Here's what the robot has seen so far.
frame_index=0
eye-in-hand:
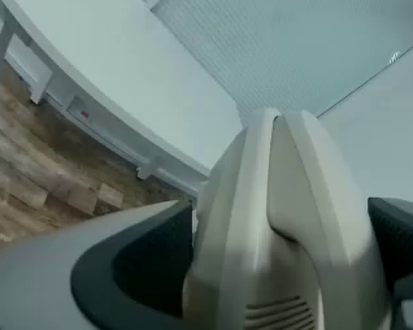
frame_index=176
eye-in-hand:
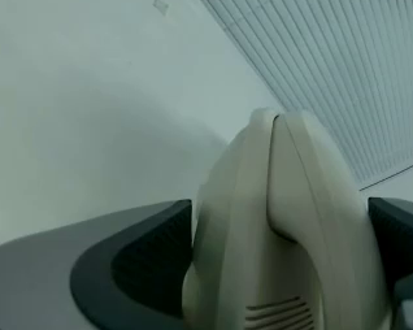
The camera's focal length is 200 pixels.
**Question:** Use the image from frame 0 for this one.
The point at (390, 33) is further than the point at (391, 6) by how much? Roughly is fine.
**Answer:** Around 5 in deeper.

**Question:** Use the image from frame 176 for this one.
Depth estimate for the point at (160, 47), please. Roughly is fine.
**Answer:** About 8 in from the camera.

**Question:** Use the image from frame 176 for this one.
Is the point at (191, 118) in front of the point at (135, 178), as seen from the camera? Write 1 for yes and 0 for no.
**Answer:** 0

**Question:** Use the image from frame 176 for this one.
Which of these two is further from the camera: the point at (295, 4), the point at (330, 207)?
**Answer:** That's the point at (295, 4).

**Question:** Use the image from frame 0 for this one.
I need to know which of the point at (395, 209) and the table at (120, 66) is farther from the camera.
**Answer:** It's the table at (120, 66).

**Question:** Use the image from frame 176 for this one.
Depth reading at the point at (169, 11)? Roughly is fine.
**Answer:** Looks like 9 in.

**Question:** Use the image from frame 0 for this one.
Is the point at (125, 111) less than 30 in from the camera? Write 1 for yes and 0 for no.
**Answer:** 1

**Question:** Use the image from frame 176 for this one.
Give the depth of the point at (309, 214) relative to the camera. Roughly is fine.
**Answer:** Somewhere near 3 in.

